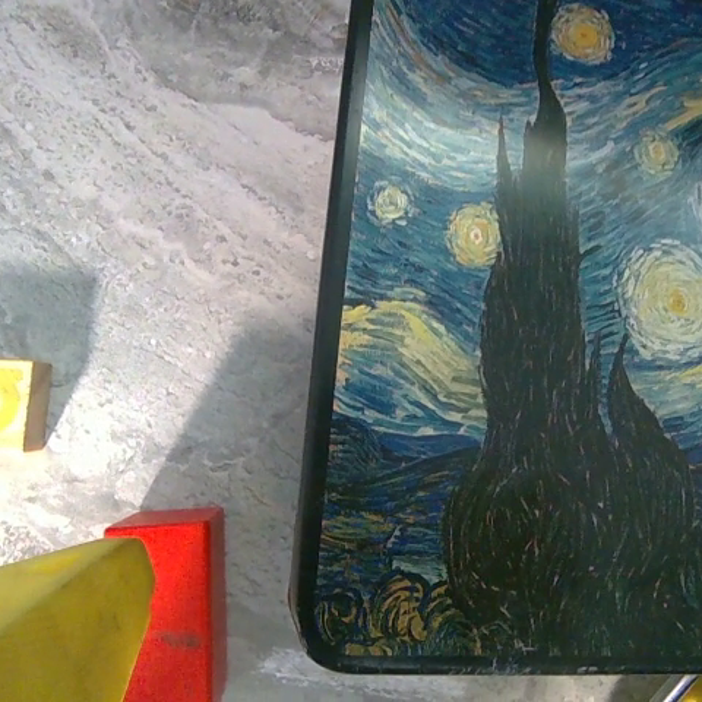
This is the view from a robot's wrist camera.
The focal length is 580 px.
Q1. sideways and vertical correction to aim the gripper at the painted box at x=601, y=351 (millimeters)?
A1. 40 millimeters to the right and 12 millimeters up

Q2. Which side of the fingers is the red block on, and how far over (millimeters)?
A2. 73 millimeters to the left

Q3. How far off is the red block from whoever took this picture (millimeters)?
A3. 164 millimeters

